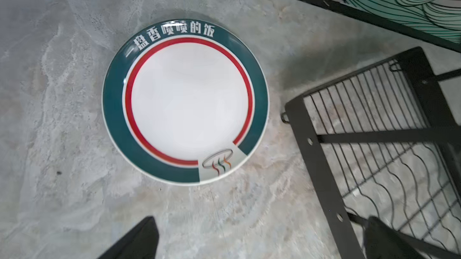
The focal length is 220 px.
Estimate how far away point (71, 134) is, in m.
0.24
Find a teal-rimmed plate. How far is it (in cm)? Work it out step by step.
Position in the image: (187, 101)
Endpoints: (102, 102), (269, 102)
Span in pixels = 269 - 102 = 167 px
Physical span ~ 20.1 cm
Distance = focal length * physical span / span in pixels = 220 * 20.1 / 167 = 26.5 cm
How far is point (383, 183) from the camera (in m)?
0.37
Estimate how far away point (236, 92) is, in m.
0.31
